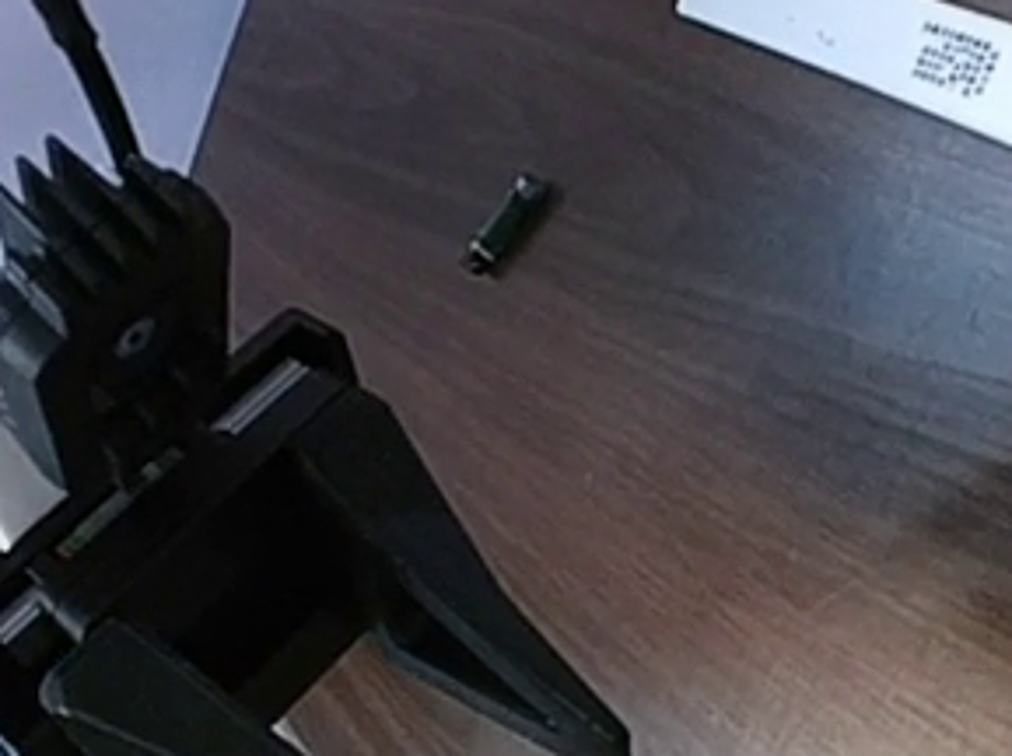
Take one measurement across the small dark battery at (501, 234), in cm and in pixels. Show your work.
Physical size ≈ 4.2 cm
Edges: (475, 270), (543, 180)
Size in pixels = sqrt((543 - 475)^2 + (270 - 180)^2) = 113 px
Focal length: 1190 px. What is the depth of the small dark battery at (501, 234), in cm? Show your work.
Depth = focal length * physical size / size in pixels = 1190 * 4.2 / 113 = 44.2 cm
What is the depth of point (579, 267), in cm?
39.5
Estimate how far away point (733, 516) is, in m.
0.32
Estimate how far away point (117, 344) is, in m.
0.15
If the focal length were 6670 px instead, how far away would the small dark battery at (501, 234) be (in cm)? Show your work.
Depth = focal length * physical size / size in pixels = 6670 * 4.2 / 113 = 247.9 cm
